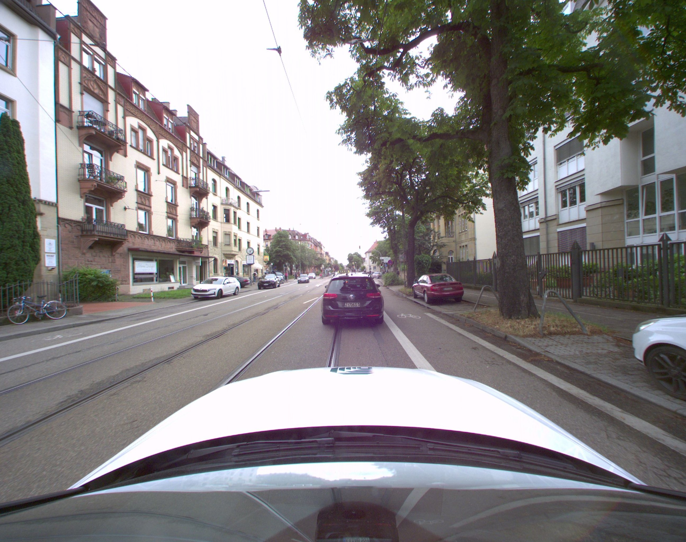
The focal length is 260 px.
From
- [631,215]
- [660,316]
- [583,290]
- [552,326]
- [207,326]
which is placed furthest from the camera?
[631,215]

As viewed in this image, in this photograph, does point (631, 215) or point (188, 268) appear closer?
point (631, 215)

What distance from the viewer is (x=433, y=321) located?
7.81m

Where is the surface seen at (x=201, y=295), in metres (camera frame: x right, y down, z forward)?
(-9.56, 1.68, 16.77)

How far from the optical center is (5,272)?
8901mm

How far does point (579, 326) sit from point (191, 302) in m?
17.6

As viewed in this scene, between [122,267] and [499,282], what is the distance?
25005 millimetres

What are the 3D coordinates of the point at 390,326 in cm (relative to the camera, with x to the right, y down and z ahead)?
(115, 152, 693)

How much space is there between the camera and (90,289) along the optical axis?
1527 centimetres

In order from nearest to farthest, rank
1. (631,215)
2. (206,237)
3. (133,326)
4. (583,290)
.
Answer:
(133,326)
(583,290)
(631,215)
(206,237)

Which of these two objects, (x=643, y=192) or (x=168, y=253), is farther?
(x=168, y=253)

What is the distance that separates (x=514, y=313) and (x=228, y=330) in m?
7.56

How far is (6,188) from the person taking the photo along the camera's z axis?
908 cm

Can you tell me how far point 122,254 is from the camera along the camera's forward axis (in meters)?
19.7

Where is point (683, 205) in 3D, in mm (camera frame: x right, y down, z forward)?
(16553, -3115, 12656)

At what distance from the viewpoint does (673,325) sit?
10.1ft

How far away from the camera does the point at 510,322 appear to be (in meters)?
6.39

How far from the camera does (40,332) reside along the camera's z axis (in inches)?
307

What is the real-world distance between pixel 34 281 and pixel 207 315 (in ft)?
20.9

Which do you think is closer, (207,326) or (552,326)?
(552,326)

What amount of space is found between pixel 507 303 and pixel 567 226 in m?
14.9

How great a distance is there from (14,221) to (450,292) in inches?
668

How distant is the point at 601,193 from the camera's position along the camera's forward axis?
14595mm
